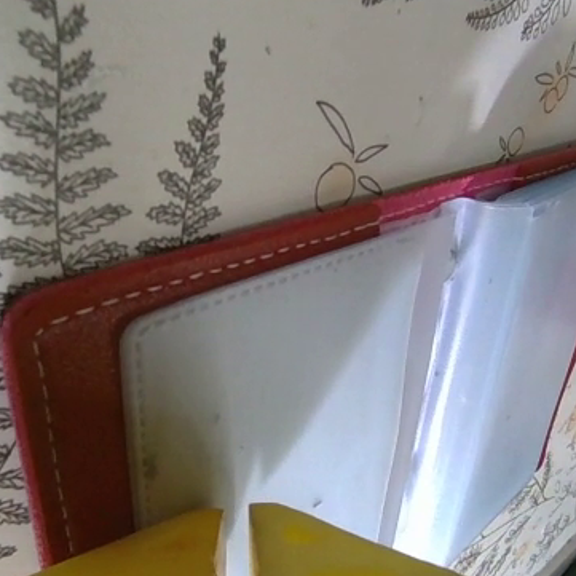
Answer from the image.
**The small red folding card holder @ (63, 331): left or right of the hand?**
left

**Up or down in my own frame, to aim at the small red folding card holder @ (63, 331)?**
up

